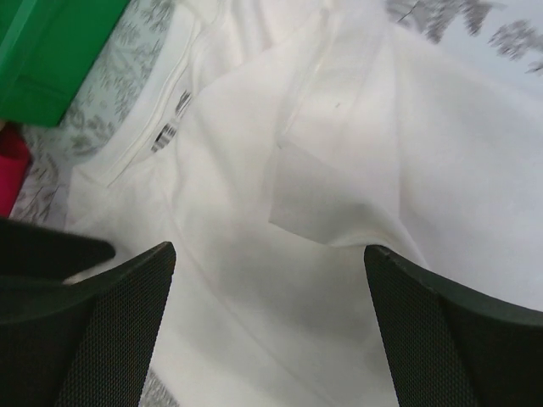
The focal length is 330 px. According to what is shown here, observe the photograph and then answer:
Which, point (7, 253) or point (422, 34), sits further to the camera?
point (7, 253)

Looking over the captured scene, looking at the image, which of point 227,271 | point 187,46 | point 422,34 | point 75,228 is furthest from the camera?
point 75,228

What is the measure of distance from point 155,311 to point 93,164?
0.183m

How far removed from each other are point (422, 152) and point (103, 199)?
0.737 ft

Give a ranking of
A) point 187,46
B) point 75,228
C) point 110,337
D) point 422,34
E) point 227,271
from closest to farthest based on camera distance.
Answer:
point 110,337 → point 422,34 → point 227,271 → point 187,46 → point 75,228

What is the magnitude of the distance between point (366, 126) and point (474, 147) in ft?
0.176

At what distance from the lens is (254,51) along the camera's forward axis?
210mm

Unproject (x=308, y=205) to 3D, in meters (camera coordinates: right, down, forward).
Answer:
(0.021, -0.001, 0.187)

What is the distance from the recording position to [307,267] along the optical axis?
0.190m

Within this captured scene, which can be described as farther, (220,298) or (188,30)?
(188,30)

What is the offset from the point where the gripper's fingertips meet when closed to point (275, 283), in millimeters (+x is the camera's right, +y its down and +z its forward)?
(3, 26, 48)

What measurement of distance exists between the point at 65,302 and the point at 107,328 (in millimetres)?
14

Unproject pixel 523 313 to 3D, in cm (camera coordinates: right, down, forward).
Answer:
(5.5, 2.3, 7.2)

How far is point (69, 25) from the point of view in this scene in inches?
9.24

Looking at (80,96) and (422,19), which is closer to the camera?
(422,19)

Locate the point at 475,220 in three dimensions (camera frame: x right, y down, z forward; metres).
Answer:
(0.098, 0.006, 0.159)

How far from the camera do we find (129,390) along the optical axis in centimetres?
10.3

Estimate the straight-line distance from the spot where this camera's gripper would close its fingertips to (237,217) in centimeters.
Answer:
6.5

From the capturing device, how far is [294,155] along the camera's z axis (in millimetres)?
194

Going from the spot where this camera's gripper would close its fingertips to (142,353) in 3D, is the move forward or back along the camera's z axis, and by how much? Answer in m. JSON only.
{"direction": "back", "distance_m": 0.037}

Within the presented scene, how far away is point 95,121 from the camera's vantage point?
264 millimetres

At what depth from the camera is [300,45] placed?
198mm

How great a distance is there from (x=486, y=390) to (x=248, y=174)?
0.536ft

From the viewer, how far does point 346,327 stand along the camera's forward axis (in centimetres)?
17.9

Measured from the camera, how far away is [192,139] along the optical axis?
0.742 ft

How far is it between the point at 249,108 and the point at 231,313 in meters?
0.129

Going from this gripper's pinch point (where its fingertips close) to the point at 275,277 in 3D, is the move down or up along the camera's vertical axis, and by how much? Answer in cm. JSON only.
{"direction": "down", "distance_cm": 2.2}
